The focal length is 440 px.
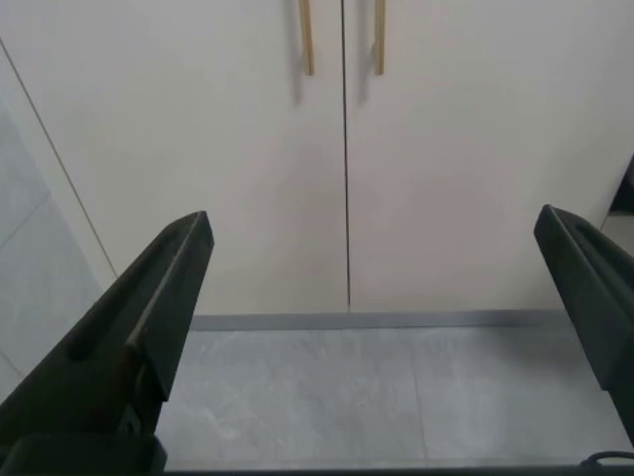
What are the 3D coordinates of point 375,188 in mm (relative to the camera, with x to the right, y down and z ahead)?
(87, -71, 652)

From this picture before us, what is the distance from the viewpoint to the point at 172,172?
645 mm

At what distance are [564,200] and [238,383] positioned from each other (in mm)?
655

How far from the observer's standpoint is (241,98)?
0.573m

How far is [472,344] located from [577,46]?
0.580m

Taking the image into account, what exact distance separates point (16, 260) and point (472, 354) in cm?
78.1

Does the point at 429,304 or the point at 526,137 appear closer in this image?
the point at 526,137

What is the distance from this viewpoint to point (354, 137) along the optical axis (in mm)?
600

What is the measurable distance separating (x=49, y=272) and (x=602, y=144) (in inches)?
32.05

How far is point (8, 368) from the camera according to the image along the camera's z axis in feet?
1.947

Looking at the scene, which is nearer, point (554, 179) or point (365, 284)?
point (554, 179)

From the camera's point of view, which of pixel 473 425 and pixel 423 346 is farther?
pixel 423 346

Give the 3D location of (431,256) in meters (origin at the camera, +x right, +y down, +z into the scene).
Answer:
(0.194, 0.033, 0.732)

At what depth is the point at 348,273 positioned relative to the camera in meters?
0.766

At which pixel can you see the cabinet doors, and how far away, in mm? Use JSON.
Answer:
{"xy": [345, 131], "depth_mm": 598}

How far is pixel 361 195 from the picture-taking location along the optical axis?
26.01 inches

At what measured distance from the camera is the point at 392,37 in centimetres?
51.7

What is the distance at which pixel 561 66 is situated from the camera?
525mm
